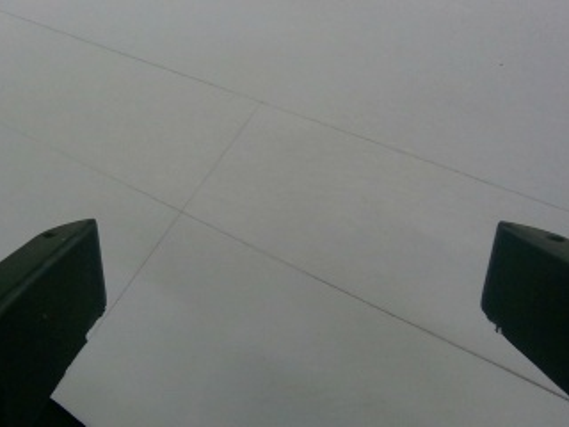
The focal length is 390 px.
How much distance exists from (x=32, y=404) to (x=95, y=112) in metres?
0.235

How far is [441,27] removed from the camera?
0.935 ft

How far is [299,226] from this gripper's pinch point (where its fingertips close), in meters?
0.097

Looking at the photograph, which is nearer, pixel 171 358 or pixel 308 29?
pixel 171 358

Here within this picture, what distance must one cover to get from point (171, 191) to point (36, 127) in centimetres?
11.5

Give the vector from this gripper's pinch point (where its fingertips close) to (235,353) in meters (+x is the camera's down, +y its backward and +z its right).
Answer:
(0.057, -0.066, -0.023)

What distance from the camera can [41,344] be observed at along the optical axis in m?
0.062

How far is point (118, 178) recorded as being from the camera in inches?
8.96

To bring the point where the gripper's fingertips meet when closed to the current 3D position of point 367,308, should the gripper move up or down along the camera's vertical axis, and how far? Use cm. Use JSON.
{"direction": "down", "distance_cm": 3.7}

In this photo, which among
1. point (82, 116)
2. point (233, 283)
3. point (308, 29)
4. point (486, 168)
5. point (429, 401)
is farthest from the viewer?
point (308, 29)

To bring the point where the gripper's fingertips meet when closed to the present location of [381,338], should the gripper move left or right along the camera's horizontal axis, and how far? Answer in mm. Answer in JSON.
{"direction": "right", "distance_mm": 44}

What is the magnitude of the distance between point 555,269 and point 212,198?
0.170 m

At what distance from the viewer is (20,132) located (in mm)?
247

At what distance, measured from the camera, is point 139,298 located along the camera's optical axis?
192 mm

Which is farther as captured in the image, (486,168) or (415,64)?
(415,64)

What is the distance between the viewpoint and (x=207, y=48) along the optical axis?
281 millimetres

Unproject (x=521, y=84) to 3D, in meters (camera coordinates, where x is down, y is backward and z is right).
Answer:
(-0.082, -0.257, 0.150)

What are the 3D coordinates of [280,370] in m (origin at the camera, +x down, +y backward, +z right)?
(0.072, -0.175, -0.002)

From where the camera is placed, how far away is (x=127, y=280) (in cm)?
19.7

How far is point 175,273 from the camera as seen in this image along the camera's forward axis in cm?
19.8

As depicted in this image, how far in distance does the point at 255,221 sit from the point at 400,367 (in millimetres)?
100

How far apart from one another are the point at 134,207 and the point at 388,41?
20.8 centimetres

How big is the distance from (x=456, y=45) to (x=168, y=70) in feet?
0.664

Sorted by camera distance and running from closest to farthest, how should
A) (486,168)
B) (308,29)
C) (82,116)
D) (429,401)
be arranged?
1. (429,401)
2. (486,168)
3. (82,116)
4. (308,29)

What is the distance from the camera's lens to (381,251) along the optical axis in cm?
20.2

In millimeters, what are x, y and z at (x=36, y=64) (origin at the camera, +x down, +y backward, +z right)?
(-114, -279, -190)

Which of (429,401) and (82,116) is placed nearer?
(429,401)
